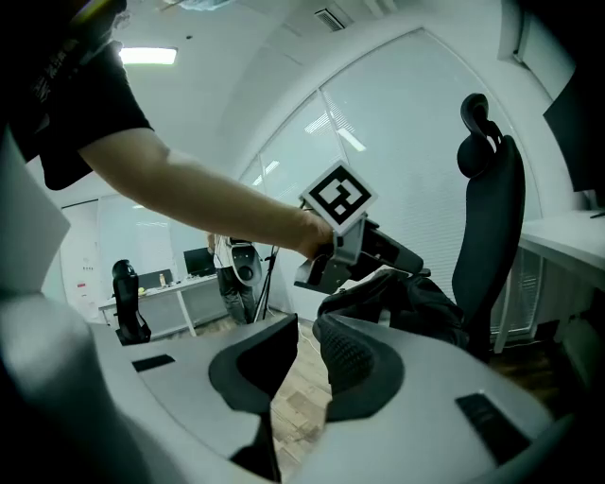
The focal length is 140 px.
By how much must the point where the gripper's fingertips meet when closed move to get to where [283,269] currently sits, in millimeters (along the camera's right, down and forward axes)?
(-286, 339, 1882)

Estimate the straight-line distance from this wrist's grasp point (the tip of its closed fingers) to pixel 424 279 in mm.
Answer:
577

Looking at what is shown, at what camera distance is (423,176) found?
71.2cm

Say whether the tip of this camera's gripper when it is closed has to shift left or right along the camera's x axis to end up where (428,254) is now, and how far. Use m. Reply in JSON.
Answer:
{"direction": "right", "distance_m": 0.825}

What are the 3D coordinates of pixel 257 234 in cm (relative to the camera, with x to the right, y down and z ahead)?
(-5.5, -0.9, 16.6)

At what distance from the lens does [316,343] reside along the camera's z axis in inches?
52.25

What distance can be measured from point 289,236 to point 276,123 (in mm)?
2260

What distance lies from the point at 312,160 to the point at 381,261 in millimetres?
1460

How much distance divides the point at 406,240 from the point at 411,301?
652 mm

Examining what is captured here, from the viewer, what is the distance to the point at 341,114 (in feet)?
3.350

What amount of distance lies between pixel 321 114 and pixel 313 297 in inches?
78.82

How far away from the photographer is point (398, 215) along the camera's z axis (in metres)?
0.877

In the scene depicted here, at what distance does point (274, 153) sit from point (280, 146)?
0.146 m

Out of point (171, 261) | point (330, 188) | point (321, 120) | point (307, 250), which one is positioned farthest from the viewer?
point (171, 261)

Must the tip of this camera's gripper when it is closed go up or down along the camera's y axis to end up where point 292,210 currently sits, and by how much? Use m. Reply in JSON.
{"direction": "up", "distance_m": 0.091}

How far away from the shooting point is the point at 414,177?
0.757 m

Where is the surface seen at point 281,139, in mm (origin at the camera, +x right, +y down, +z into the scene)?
(-298, -1360, 1641)

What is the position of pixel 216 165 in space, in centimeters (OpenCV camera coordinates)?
(-199.3, -175.5, 276.0)

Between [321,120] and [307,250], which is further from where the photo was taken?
[321,120]

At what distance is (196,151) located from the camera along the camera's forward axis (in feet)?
7.993

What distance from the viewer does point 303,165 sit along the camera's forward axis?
4.698 ft

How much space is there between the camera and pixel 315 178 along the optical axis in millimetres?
1353

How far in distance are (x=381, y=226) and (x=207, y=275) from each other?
2.649m

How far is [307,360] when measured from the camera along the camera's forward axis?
110.0 centimetres

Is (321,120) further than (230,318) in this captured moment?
No

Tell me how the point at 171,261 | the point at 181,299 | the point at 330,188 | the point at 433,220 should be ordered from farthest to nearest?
the point at 171,261, the point at 181,299, the point at 433,220, the point at 330,188

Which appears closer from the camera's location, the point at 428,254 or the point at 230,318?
the point at 428,254
